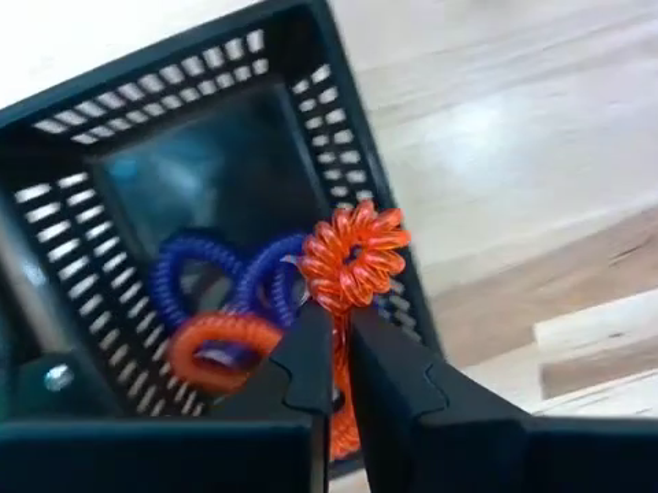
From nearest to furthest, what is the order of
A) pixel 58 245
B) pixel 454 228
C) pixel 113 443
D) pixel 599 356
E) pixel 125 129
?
pixel 113 443, pixel 58 245, pixel 125 129, pixel 454 228, pixel 599 356

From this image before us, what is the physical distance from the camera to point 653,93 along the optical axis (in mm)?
201

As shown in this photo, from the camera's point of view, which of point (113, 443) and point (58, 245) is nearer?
point (113, 443)

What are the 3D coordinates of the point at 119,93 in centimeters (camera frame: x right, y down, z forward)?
(-6.5, -4.7, 13.2)

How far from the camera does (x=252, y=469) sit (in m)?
0.035

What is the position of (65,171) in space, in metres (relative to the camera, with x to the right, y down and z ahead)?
(-0.097, -0.027, 0.154)

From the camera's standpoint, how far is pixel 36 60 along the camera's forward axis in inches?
6.34

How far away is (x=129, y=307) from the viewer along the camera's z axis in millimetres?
167

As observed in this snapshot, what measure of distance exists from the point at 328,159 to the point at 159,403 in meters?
0.114

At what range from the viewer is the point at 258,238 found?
18.9cm

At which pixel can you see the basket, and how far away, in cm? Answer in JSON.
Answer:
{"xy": [113, 123], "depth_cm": 15.4}

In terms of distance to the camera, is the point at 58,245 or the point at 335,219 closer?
the point at 335,219

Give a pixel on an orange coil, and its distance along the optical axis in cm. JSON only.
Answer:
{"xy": [352, 256], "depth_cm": 10.4}

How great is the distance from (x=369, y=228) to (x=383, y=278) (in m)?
0.012

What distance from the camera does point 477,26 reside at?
0.183 m

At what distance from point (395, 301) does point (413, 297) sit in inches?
0.56

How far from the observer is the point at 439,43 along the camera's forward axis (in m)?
0.183

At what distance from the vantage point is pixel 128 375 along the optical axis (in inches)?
6.04

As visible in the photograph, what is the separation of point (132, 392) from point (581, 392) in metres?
0.217
